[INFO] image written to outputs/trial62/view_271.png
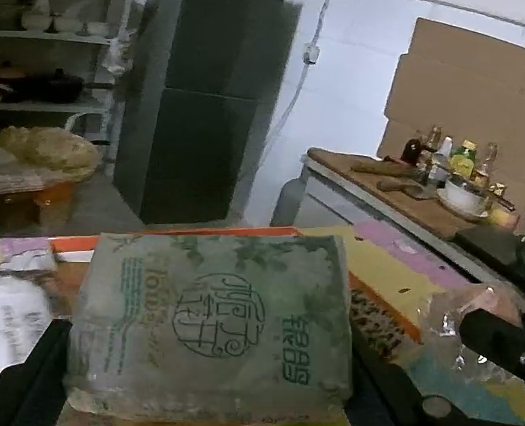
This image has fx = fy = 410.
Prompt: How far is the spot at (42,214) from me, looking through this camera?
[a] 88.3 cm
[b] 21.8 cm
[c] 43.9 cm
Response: [a] 88.3 cm

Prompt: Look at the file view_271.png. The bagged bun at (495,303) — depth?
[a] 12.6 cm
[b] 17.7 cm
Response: [b] 17.7 cm

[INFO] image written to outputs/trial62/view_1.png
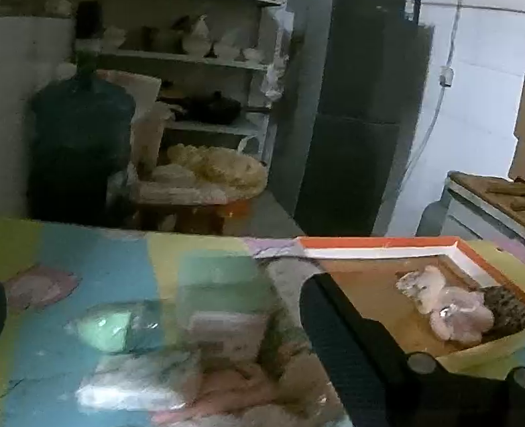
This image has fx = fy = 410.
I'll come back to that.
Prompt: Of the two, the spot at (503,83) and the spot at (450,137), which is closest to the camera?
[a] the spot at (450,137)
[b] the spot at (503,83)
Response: [b] the spot at (503,83)

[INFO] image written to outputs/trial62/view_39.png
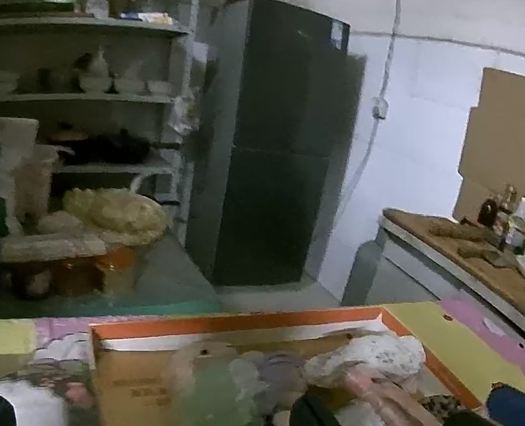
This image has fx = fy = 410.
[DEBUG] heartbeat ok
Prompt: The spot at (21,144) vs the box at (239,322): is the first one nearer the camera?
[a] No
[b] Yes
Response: [a] No

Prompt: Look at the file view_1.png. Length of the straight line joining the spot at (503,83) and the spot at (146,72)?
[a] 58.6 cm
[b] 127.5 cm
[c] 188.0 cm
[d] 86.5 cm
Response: [c] 188.0 cm

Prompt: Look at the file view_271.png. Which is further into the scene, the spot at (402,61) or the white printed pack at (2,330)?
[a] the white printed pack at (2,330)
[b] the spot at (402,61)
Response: [b] the spot at (402,61)

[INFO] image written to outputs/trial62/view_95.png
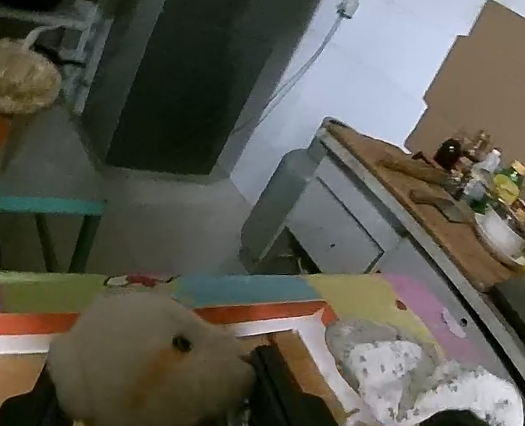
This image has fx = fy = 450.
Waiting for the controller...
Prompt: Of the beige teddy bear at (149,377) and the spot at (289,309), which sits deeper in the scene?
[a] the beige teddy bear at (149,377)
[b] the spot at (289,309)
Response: [b] the spot at (289,309)

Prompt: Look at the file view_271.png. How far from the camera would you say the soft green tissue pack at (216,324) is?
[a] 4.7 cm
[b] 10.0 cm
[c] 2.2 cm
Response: [b] 10.0 cm

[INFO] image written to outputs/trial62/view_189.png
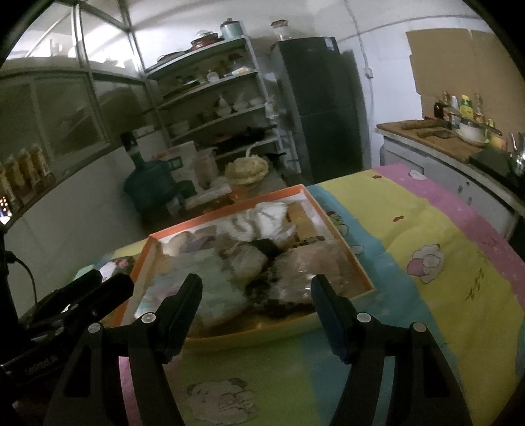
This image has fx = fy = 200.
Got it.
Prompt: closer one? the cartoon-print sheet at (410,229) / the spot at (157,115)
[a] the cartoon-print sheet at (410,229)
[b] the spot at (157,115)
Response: [a] the cartoon-print sheet at (410,229)

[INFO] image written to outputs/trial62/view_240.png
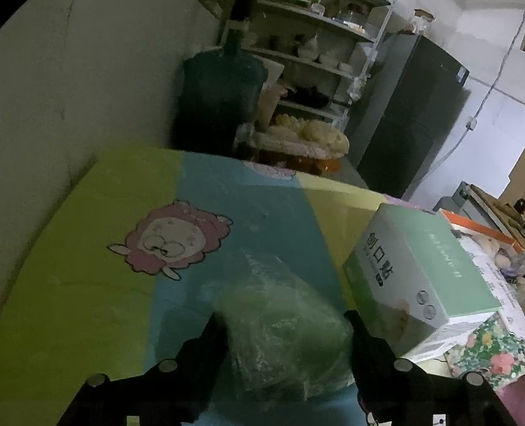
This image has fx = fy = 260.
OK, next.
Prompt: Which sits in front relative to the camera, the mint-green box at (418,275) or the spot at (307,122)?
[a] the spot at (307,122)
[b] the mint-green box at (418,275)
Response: [b] the mint-green box at (418,275)

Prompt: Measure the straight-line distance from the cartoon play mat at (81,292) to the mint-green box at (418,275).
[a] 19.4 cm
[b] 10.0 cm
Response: [a] 19.4 cm

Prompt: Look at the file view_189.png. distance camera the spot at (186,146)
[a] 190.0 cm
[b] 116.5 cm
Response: [b] 116.5 cm

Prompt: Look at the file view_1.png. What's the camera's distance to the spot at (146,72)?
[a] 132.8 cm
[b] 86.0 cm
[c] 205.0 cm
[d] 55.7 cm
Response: [c] 205.0 cm

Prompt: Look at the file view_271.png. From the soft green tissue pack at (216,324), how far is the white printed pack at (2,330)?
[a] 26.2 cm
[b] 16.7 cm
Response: [b] 16.7 cm

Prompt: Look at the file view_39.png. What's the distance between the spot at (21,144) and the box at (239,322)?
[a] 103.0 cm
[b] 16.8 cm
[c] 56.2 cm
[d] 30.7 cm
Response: [a] 103.0 cm

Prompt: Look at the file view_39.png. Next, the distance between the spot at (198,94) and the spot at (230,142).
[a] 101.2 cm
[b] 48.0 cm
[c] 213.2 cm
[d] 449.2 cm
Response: [b] 48.0 cm

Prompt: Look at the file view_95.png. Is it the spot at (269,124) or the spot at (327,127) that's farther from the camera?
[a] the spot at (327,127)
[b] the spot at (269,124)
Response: [b] the spot at (269,124)

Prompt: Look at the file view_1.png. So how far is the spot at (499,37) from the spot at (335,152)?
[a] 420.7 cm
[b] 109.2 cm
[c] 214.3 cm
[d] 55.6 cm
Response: [b] 109.2 cm

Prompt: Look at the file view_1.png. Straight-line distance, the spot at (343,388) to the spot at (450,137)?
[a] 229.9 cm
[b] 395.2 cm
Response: [a] 229.9 cm

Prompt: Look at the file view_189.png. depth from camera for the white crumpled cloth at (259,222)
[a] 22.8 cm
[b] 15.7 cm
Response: [a] 22.8 cm

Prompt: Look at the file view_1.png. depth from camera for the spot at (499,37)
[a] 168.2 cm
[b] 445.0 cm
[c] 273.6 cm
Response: [a] 168.2 cm

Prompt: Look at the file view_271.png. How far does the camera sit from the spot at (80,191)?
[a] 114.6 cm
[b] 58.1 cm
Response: [a] 114.6 cm

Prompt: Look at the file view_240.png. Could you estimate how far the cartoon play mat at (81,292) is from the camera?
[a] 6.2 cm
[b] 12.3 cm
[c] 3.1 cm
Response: [b] 12.3 cm

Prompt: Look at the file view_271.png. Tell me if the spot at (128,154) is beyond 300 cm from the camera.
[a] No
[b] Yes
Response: [a] No

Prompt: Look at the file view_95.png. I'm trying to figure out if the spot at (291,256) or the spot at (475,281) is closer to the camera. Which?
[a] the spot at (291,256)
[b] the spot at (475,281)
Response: [b] the spot at (475,281)

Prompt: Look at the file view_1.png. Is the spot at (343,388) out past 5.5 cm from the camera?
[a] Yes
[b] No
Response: [a] Yes

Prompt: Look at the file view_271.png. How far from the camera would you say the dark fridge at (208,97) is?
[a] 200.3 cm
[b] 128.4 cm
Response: [a] 200.3 cm

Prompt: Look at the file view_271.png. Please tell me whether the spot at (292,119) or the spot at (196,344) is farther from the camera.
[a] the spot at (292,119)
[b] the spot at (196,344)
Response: [a] the spot at (292,119)

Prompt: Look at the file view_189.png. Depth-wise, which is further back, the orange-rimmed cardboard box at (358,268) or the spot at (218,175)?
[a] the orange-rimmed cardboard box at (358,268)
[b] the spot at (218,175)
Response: [b] the spot at (218,175)

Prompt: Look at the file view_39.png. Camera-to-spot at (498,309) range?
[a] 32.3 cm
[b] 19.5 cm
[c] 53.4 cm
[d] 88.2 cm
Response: [d] 88.2 cm

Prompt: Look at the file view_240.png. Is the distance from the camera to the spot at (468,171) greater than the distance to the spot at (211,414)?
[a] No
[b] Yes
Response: [b] Yes

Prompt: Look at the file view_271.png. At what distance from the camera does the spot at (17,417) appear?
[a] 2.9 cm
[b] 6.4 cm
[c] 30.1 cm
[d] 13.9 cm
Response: [b] 6.4 cm

